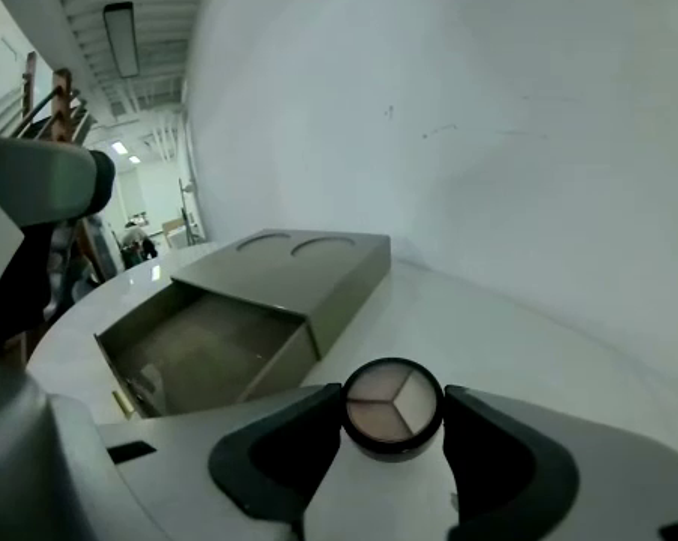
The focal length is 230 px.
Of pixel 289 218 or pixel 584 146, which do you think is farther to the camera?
pixel 289 218

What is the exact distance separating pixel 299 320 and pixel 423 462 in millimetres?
130

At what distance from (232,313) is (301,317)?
15.2cm

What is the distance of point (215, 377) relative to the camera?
198mm

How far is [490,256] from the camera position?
22.0 cm

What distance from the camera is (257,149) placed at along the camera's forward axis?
675 mm

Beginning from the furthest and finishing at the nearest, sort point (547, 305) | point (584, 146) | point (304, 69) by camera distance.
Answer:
point (304, 69) → point (547, 305) → point (584, 146)

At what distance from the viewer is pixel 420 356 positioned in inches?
6.76

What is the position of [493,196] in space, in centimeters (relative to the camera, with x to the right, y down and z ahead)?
(16.2, -8.2, 19.7)

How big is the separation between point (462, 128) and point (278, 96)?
48.5cm

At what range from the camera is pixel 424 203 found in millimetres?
272

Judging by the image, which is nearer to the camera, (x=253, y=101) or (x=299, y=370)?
(x=299, y=370)

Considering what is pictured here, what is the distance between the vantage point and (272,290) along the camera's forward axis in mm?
209

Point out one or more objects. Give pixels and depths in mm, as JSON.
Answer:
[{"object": "compact", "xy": [391, 409], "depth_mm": 84}]

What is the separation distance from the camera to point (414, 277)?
287 mm

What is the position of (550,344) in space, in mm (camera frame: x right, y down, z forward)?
(187, 70, 141)

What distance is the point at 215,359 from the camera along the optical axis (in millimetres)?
218

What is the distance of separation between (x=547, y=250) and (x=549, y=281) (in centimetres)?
3.6
